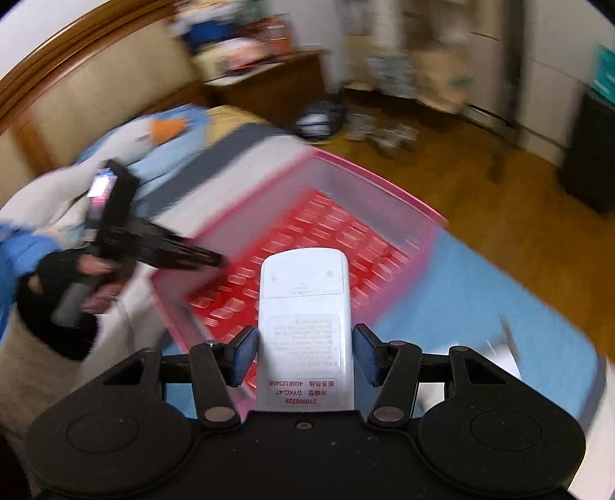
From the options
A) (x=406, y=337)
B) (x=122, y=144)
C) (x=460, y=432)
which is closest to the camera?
(x=460, y=432)

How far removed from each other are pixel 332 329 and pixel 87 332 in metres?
0.298

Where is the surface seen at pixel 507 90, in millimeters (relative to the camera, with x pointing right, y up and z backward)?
(1183, 1020, -1075)

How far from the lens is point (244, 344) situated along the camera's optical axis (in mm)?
114

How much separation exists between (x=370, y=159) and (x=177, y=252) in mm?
1159

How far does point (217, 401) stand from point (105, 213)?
24.6cm

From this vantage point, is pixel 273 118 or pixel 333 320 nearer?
pixel 333 320

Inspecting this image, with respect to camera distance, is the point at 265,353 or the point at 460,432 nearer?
the point at 460,432

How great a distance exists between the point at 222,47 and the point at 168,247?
93.4 cm

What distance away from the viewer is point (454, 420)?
5.1cm

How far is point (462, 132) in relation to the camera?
4.056 ft

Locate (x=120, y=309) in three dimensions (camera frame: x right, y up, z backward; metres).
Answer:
(-0.340, -0.076, -0.458)

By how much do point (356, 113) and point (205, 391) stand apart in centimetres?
172.2

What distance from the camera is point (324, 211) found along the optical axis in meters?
0.428

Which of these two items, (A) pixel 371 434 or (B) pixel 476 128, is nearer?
(A) pixel 371 434

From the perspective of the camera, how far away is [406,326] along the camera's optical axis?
32.9 cm

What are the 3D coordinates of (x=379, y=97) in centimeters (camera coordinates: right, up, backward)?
(48.6, 106.6, -151.0)

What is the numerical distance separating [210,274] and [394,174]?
39.80 inches

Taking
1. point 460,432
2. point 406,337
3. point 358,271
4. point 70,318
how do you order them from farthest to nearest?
point 358,271
point 406,337
point 70,318
point 460,432

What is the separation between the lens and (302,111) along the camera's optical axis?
104.9 centimetres

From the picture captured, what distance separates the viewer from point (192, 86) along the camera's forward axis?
2.914 feet

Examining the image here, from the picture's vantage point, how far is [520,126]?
38.49 inches

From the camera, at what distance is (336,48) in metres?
1.277
